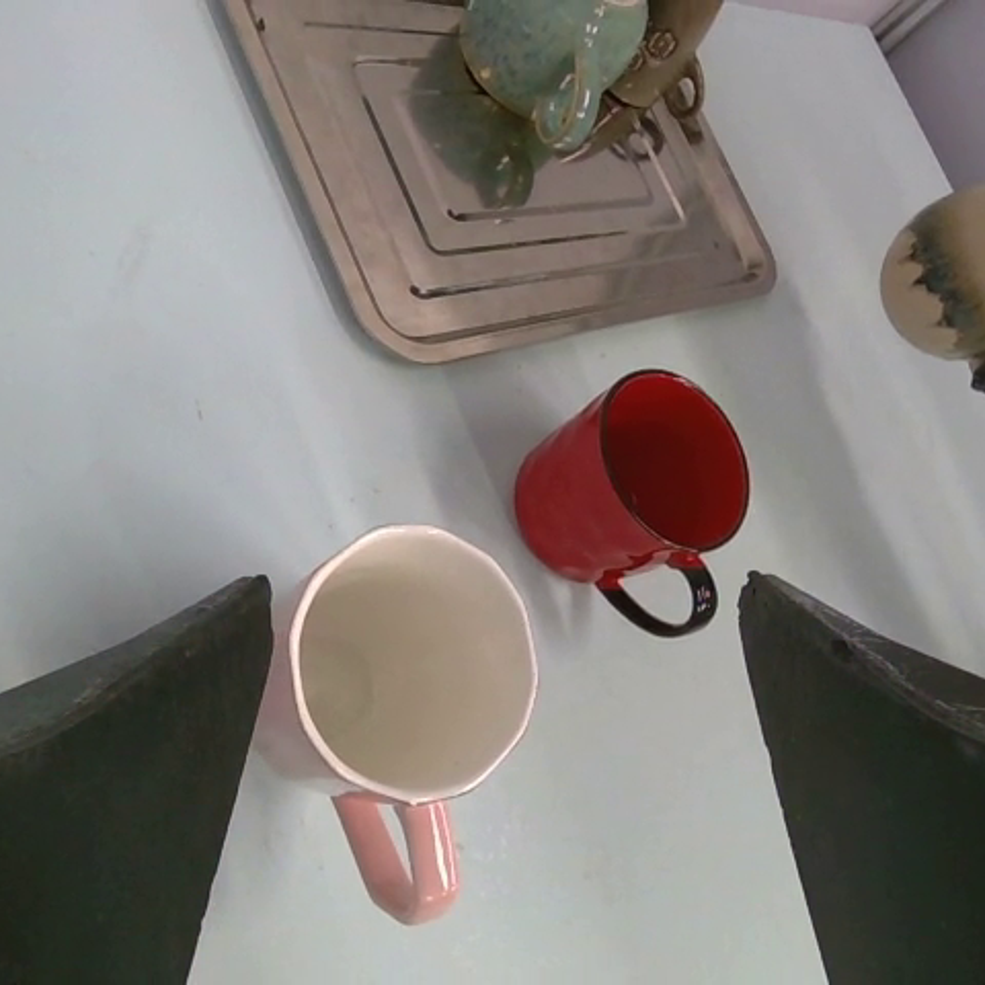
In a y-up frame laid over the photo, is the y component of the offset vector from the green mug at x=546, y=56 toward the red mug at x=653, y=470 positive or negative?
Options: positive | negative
negative
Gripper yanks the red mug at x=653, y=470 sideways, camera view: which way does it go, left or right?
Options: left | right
left
